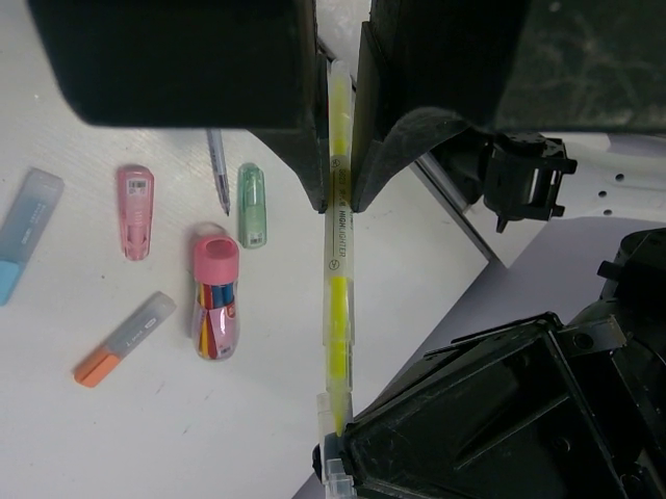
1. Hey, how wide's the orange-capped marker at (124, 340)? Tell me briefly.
Just about 2.5 centimeters.
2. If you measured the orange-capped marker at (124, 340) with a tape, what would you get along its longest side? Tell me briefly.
Somewhere around 11.6 centimeters.
